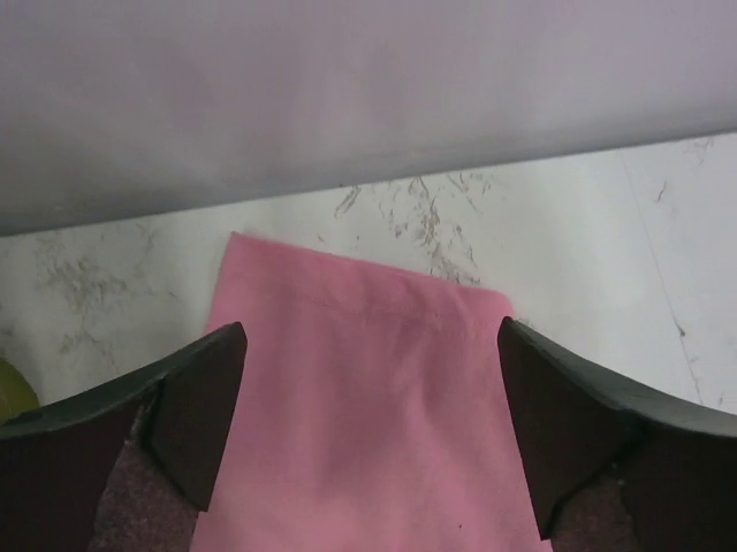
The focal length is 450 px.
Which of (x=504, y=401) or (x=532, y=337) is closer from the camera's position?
(x=532, y=337)

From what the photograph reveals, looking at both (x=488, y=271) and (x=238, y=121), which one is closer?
(x=238, y=121)

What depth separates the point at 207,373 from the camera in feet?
0.380

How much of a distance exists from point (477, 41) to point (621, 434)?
12.6cm

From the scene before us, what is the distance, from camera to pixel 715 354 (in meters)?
0.194

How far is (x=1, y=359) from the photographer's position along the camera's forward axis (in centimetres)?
19.4

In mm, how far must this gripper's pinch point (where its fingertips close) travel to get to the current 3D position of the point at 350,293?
52

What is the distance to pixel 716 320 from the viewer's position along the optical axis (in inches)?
7.79

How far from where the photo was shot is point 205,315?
20.0 cm

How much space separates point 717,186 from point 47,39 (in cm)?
27.0

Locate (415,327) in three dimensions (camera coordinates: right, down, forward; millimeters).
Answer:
(18, 21, 197)

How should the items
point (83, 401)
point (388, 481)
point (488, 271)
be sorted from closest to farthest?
point (83, 401) < point (388, 481) < point (488, 271)

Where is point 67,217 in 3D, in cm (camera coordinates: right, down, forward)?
(-14.7, -2.9, 21.3)

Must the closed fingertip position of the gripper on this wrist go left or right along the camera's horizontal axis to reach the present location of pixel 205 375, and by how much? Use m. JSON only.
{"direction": "left", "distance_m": 0.041}

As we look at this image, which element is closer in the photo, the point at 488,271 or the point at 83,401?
the point at 83,401

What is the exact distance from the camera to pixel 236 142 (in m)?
0.180

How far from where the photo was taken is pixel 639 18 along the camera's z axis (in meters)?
0.148

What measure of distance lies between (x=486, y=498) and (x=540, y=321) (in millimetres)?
77

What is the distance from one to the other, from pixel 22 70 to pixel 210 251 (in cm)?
9.5

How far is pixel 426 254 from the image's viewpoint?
20.6 cm

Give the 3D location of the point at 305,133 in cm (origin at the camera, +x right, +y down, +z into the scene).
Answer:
(-2.8, -5.9, 18.3)

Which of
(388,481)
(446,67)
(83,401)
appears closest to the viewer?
(83,401)

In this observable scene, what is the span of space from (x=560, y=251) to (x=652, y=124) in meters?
0.081

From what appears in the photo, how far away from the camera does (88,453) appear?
0.068 metres

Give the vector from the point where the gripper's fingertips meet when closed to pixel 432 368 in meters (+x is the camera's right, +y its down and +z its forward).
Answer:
(0.026, 0.020, 0.044)

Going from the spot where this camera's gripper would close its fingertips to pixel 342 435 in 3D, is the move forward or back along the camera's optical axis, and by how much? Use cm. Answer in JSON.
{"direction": "forward", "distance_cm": 3.8}

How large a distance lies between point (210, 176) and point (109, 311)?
0.075m
